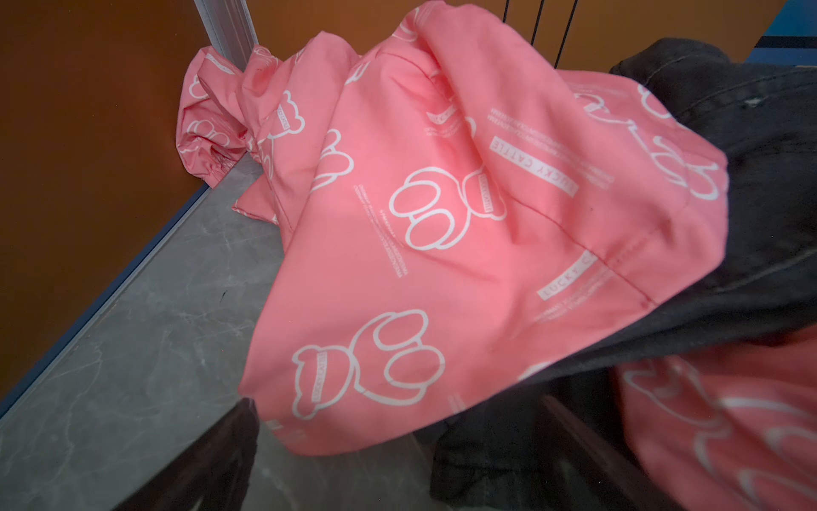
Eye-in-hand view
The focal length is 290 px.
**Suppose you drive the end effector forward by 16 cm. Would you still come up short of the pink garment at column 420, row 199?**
No

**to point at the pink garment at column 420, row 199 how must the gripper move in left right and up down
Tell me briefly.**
1.2 cm right and 4.6 cm up.

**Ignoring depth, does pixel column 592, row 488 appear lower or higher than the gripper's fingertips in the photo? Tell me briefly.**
In the photo, pixel column 592, row 488 appears lower than the gripper's fingertips.

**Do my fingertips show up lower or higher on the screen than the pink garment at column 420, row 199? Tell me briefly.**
In the picture, the fingertips appear lower than the pink garment at column 420, row 199.

